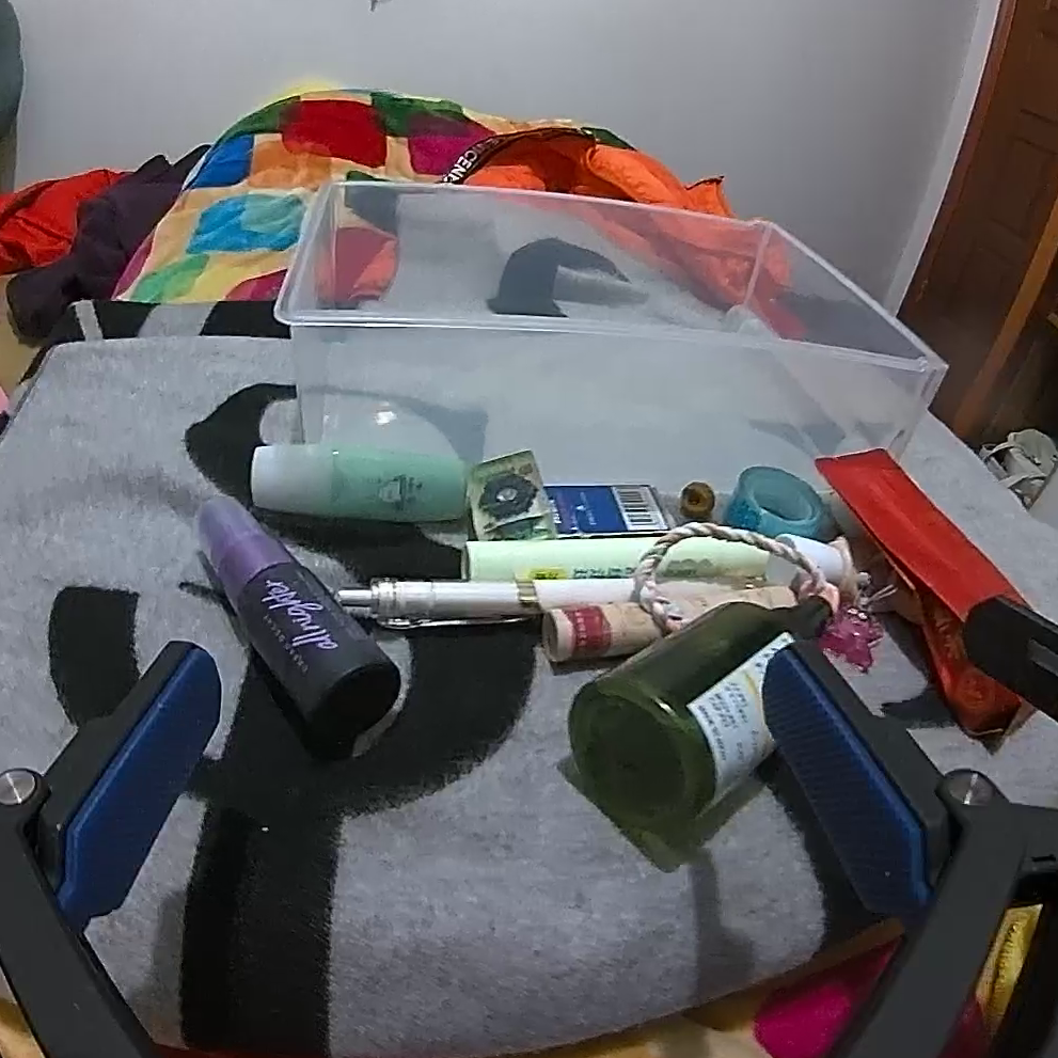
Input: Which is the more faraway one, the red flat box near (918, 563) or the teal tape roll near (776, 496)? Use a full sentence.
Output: Out of the red flat box near (918, 563) and the teal tape roll near (776, 496), the one further from the camera is the teal tape roll.
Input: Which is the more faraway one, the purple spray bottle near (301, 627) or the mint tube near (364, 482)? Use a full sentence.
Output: Out of the purple spray bottle near (301, 627) and the mint tube near (364, 482), the one further from the camera is the mint tube.
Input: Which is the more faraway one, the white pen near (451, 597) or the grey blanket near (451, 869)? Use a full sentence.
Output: Out of the white pen near (451, 597) and the grey blanket near (451, 869), the one further from the camera is the white pen.
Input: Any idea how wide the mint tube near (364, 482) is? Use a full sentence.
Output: From the image, the width of the mint tube near (364, 482) is estimated at 2.5 centimeters.
